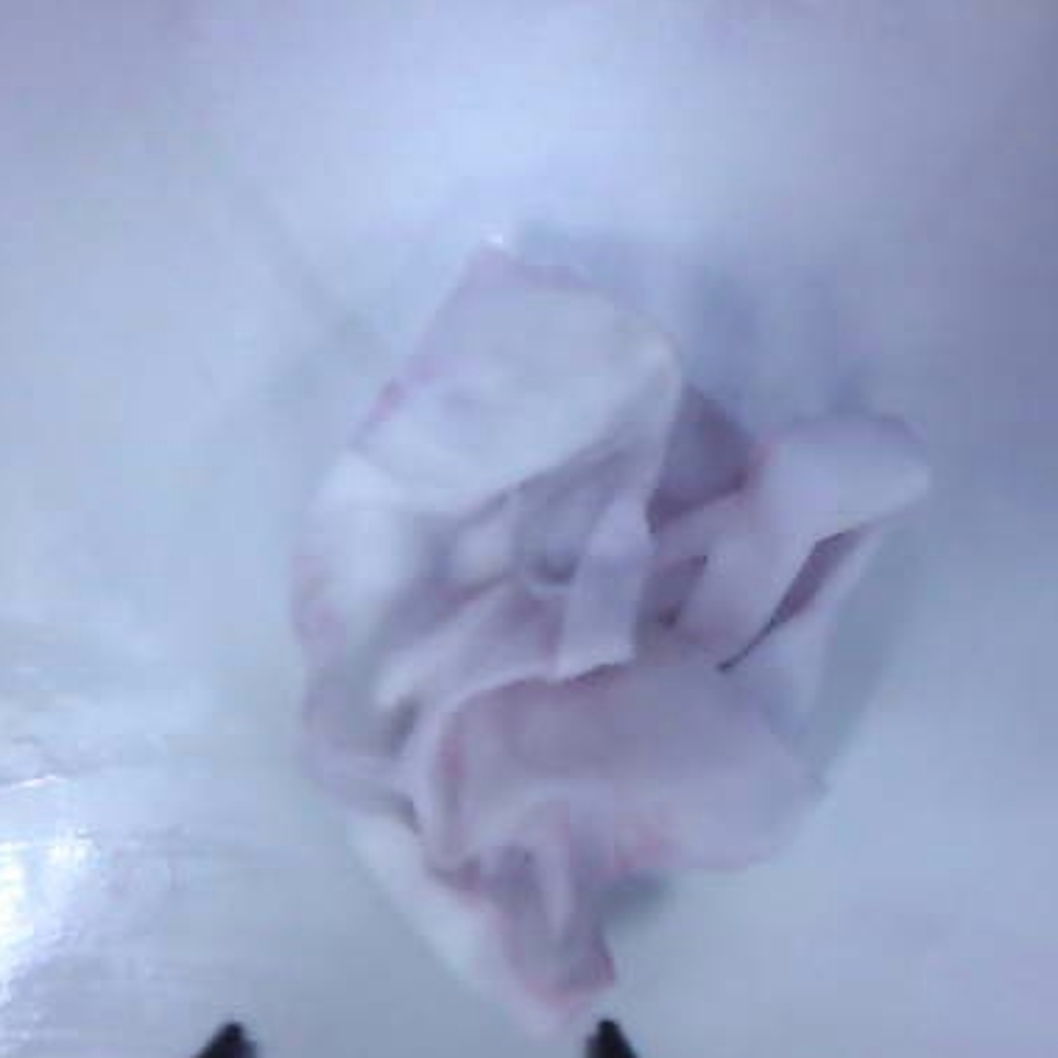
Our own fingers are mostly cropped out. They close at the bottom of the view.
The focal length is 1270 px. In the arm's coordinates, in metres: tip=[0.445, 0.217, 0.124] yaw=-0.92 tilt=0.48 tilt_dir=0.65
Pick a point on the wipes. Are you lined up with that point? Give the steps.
Wipes: pixel (568, 693)
Spot straight below the gripper: (488, 763)
Error right in the image ≈ 0.011 m
Error up in the image ≈ 0.011 m
Image right, in the arm's axes = (cos(yaw), sin(yaw)) = (cos(-0.92), sin(-0.92)) = (0.606, -0.796)
Image up, in the arm's axes = (-sin(yaw), cos(yaw)) = (0.796, 0.606)
Move = error right * image right + error up * image up = 0.011 * (0.606, -0.796) + 0.011 * (0.796, 0.606) = (0.015, -0.002) m
New position = tip + move = (0.445, 0.217) + (0.015, -0.002) = (0.460, 0.215) m
Distance to move = sqrt(0.015^2 + (-0.002)^2) = 0.015 m
Lined up (within 0.02 m)? 0.015 < 0.02, so yes
